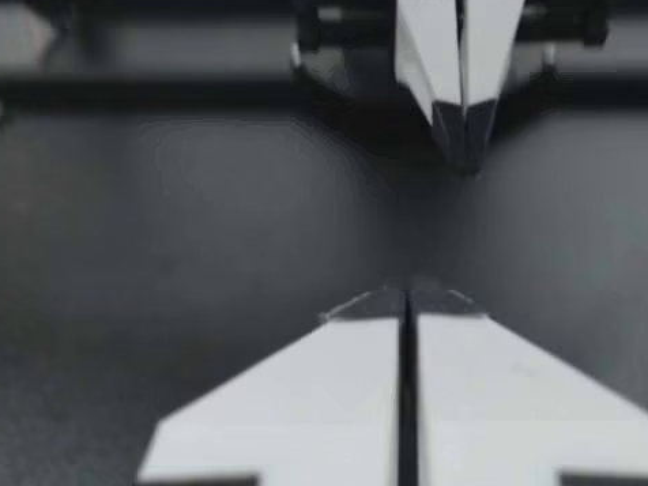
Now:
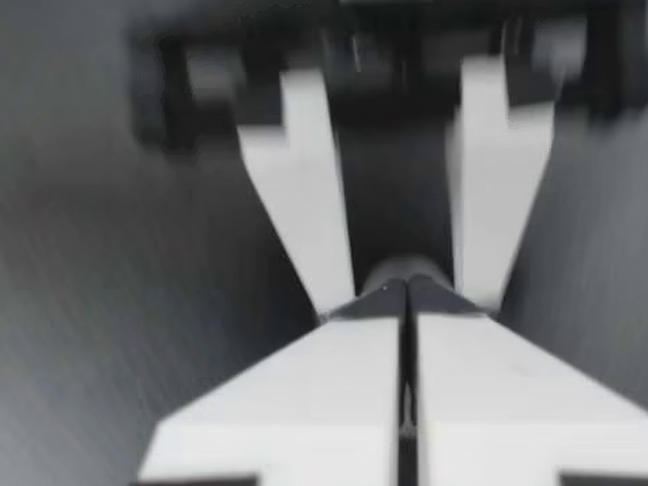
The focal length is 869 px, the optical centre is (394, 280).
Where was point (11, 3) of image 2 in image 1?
[190, 216]
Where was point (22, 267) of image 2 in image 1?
[192, 380]
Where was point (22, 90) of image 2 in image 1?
[196, 269]
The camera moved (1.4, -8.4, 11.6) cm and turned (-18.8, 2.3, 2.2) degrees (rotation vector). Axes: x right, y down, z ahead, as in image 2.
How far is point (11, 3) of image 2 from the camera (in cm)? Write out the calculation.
Same point in image 1: (190, 216)
Lens distortion: small
Without the rotation = (190, 216) rotated by (18.8, -2.3, -2.2) degrees = (126, -82)
Disparity in x = 126 - 11 = 115 px
Pixels from centre = 126 - 394 = -268 px
Depth = (focal length · move right - pixels from centre · move ahead) / disparity = (869 · 1.4 - (-268) · 11.6) / 115 = (1216.6 - (-3108.8)) / 115 = 4325.4 / 115 = 37.6 cm
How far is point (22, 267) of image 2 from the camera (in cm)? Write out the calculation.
Same point in image 1: (192, 380)
Lens distortion: small
Without the rotation = (192, 380) rotated by (18.8, -2.3, -2.2) degrees = (150, 100)
Disparity in y = 100 - 267 = -167 px
Pixels from centre = 100 - 280 = -180 px
Depth = (focal length · move down - pixels from centre · move ahead) / disparity = (869 · (-8.4) - (-180) · 11.6) / (-167) = (-7299.6 - (-2088)) / (-167) = -5211.6 / (-167) = 31.2 cm
